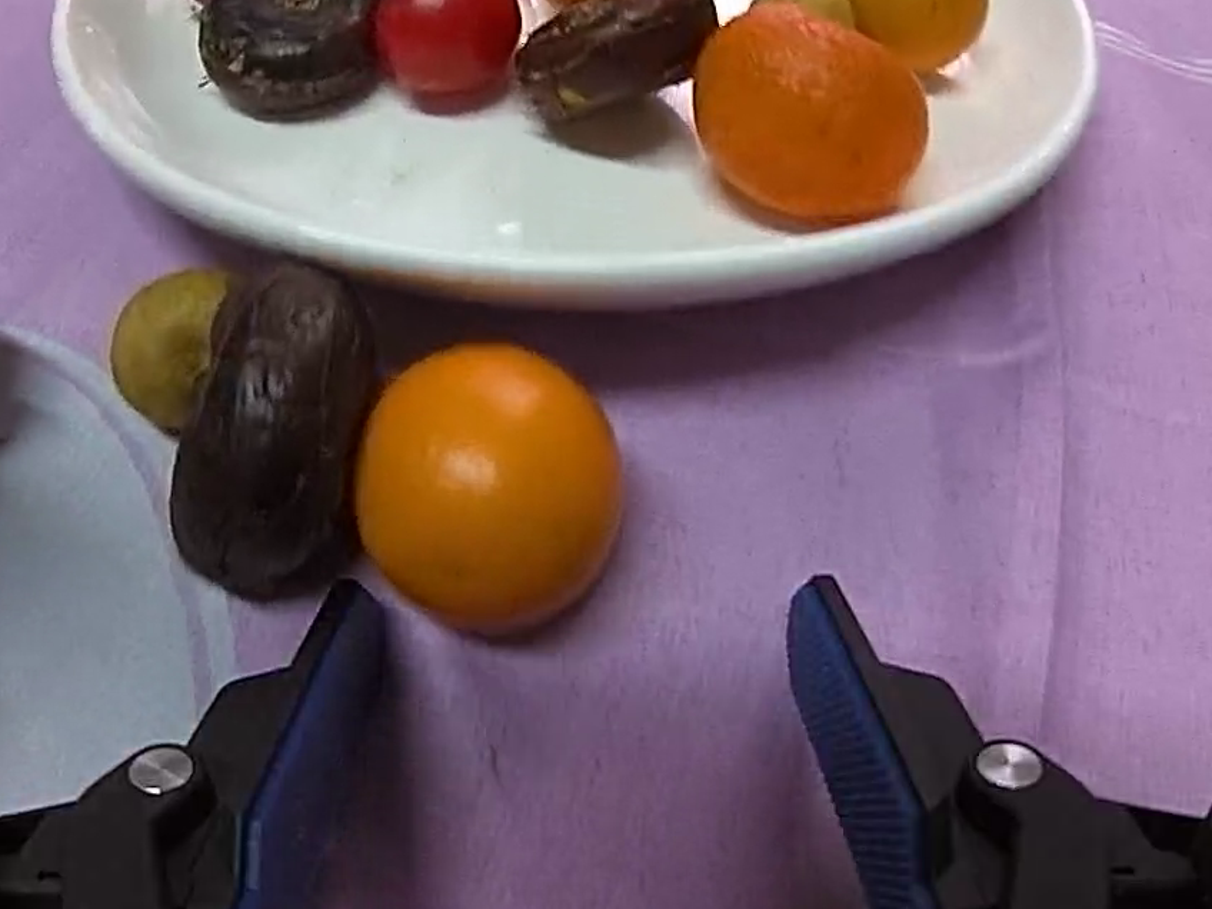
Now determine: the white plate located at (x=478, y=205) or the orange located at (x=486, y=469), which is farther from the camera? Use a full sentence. Seen from the camera, of the white plate located at (x=478, y=205) and the orange located at (x=486, y=469) the further one is the white plate.
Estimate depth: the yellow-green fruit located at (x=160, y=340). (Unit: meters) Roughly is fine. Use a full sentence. Seen from the camera, the yellow-green fruit located at (x=160, y=340) lies at a depth of 0.13 meters.
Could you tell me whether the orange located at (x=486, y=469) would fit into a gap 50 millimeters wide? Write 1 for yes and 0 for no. 1
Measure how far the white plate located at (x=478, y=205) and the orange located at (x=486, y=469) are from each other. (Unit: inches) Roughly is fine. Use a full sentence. In the real scene, the white plate located at (x=478, y=205) and the orange located at (x=486, y=469) are separated by 3 inches, point to point.
